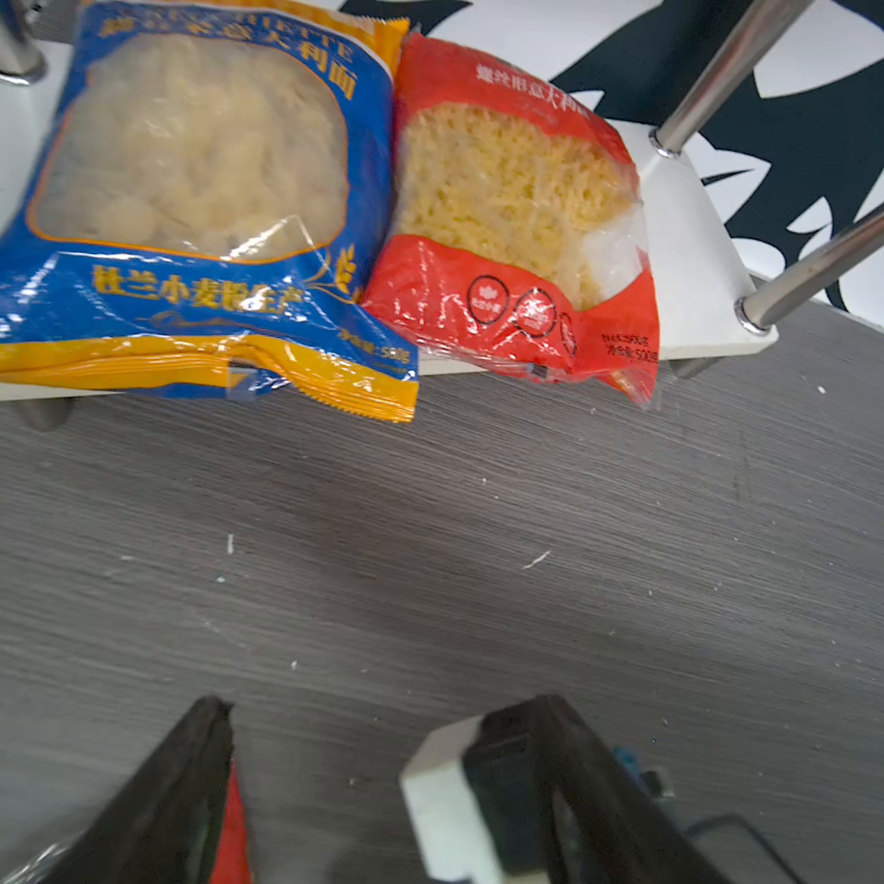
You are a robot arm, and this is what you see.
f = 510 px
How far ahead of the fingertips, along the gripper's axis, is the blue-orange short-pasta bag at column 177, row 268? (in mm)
around 138 millimetres

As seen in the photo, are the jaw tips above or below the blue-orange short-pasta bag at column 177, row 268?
below

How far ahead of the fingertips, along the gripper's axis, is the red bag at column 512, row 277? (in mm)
around 192 millimetres

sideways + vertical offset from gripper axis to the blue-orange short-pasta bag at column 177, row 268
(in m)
0.073 metres left and 0.055 metres up

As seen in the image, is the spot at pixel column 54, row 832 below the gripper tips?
yes

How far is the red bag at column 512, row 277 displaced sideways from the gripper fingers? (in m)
0.069 metres right

